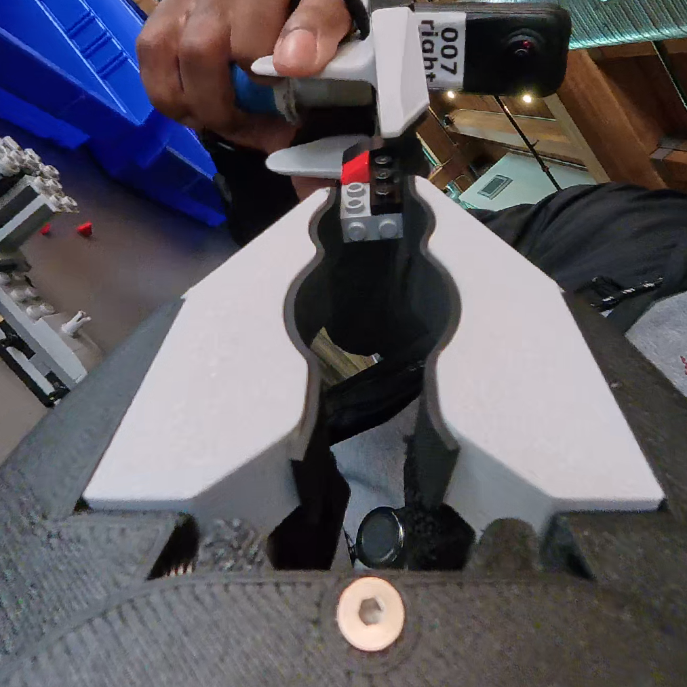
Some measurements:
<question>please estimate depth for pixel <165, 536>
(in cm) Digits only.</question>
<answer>6.6</answer>
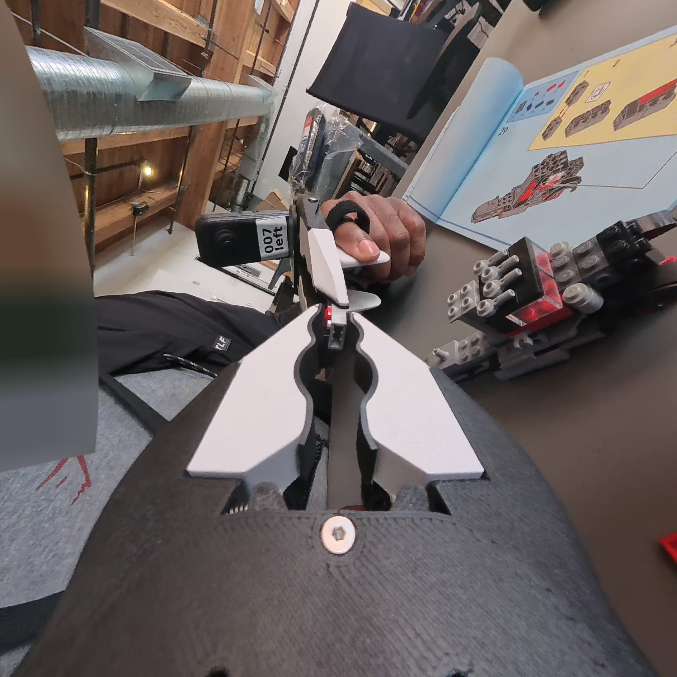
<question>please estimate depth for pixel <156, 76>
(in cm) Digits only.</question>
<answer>228.6</answer>
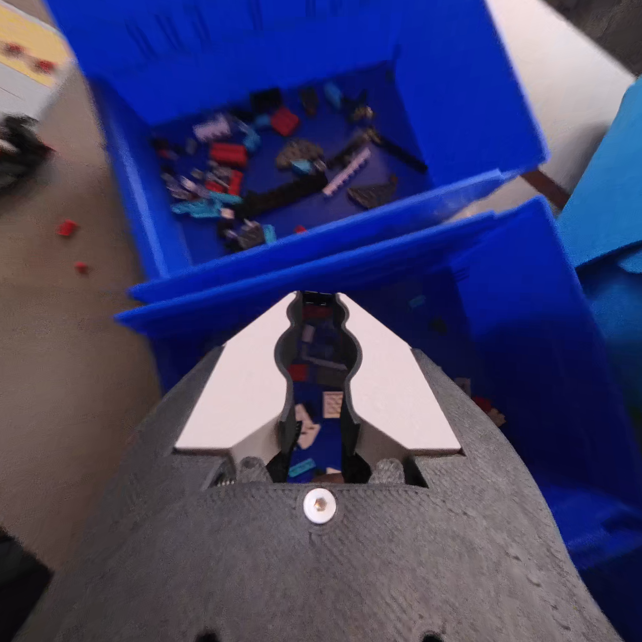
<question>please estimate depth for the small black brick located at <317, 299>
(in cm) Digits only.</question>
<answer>14.8</answer>
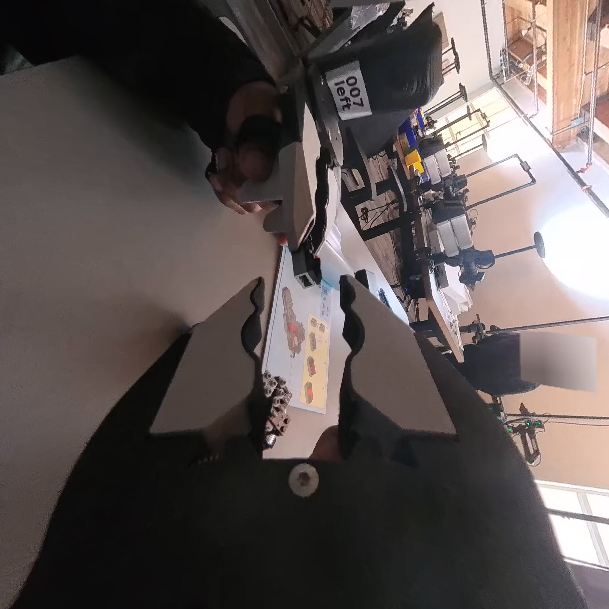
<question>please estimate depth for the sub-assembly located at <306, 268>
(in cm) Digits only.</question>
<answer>14.5</answer>
